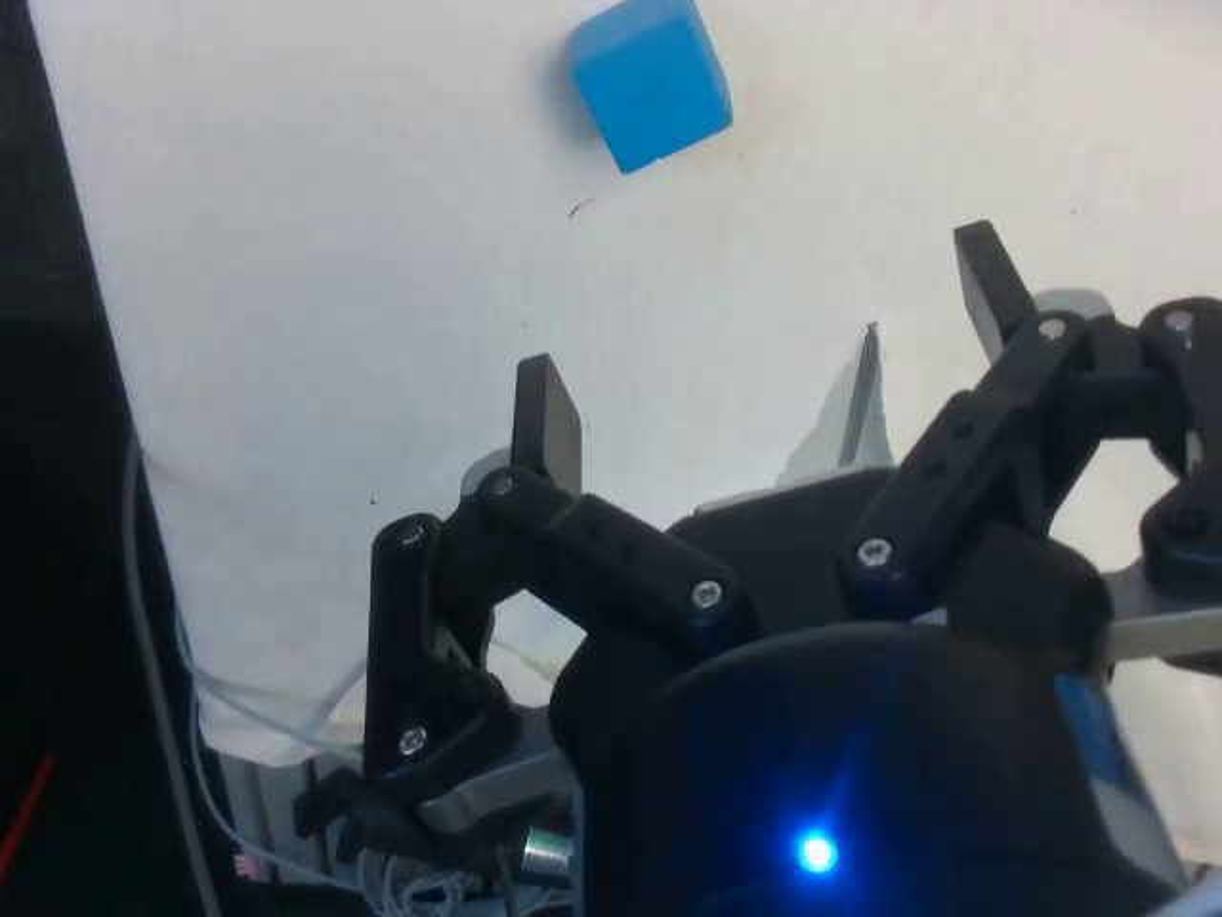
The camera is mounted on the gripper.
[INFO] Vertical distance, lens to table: 50.5 cm
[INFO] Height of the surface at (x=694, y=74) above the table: 5.3 cm
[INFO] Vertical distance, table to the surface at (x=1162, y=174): 0.0 cm
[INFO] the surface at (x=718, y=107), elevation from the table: 5.3 cm
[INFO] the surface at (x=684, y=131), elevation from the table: 5.2 cm
